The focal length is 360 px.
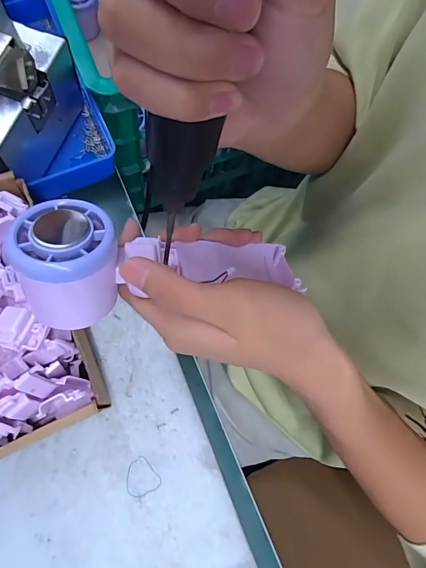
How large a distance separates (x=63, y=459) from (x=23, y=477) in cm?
3.4

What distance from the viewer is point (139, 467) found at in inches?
11.57

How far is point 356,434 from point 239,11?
0.787ft

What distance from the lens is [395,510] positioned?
0.28 m

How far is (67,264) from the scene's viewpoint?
168 millimetres

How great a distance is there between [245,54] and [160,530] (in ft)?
1.05

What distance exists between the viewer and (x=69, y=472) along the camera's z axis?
0.936 ft

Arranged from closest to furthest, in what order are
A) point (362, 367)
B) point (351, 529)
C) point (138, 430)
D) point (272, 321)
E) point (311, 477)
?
point (272, 321) < point (362, 367) < point (138, 430) < point (351, 529) < point (311, 477)

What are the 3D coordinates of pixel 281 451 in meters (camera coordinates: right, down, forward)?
(0.083, 0.217, 0.499)

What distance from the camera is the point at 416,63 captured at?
0.762 feet

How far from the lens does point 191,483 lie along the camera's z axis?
11.72 inches

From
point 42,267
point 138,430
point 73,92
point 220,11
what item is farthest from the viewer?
point 73,92

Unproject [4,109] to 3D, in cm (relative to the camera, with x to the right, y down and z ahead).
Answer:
(-17.0, -14.2, 27.0)

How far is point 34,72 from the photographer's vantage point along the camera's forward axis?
0.28m

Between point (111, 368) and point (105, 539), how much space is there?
0.425ft

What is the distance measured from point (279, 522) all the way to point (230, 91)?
510mm

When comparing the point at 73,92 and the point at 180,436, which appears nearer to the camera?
the point at 180,436

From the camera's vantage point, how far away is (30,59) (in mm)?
273

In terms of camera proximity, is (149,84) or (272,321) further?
(272,321)

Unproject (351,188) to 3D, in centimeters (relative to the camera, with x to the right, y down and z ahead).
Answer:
(10.5, -7.6, 30.8)

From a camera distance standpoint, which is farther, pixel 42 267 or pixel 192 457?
pixel 192 457

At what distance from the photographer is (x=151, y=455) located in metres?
0.30

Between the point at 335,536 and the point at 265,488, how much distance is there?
104 millimetres
